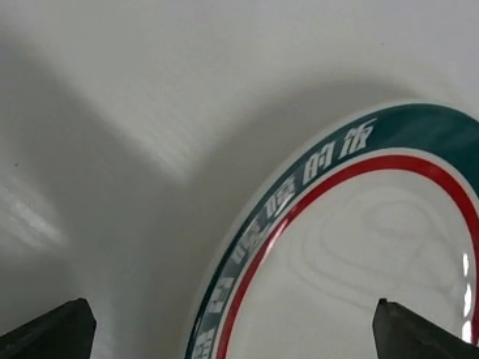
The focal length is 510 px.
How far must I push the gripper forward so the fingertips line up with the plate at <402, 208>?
About 7.1cm, forward only.
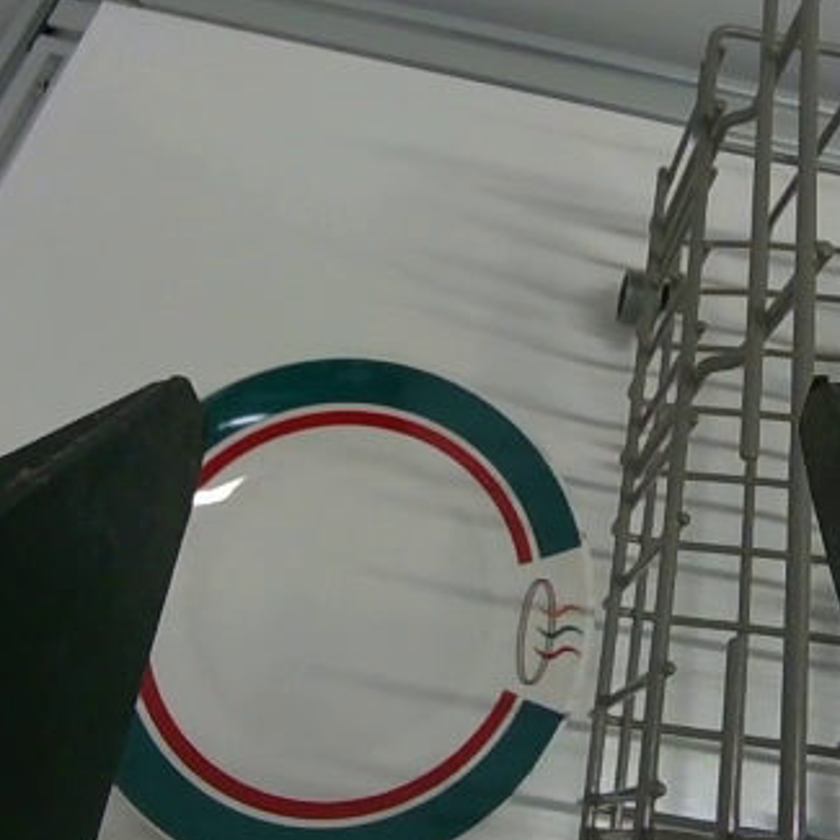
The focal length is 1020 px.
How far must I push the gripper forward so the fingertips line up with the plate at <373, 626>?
About 7.3cm, forward only.
